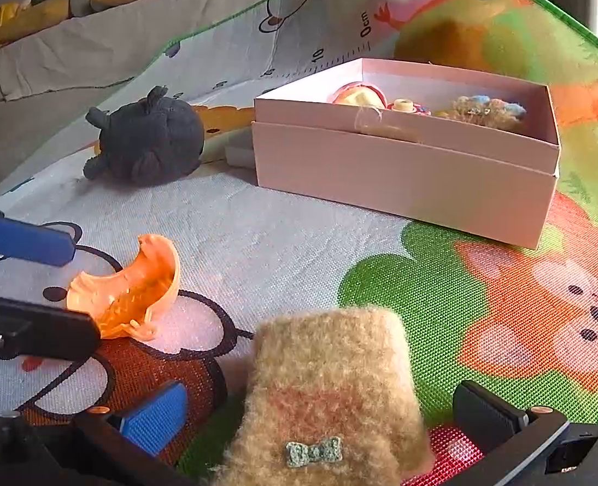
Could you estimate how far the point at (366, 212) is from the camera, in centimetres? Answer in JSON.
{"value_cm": 25.8}
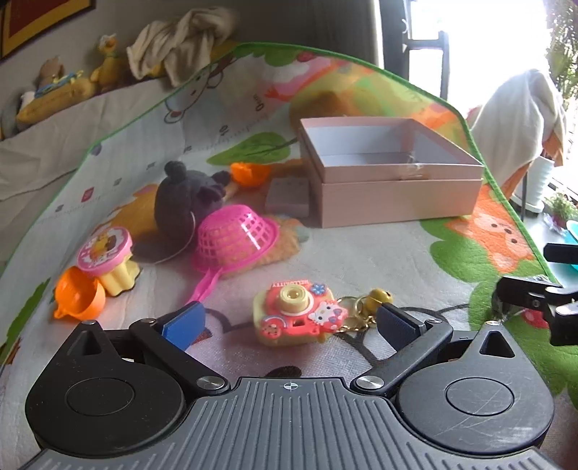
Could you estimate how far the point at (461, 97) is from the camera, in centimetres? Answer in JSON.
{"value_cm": 204.8}
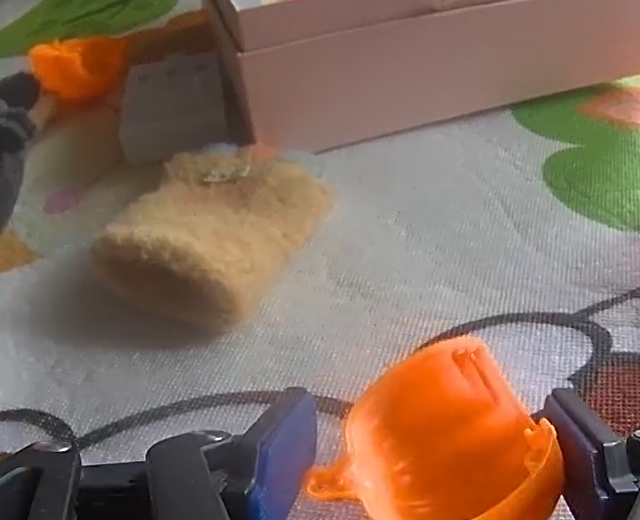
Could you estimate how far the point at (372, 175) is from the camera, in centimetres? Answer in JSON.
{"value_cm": 27.4}
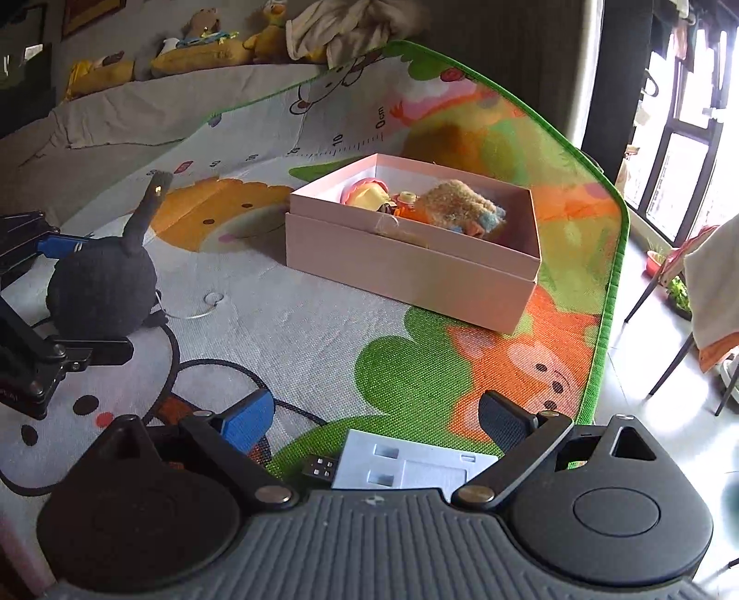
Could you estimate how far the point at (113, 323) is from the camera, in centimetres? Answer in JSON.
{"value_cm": 14.4}
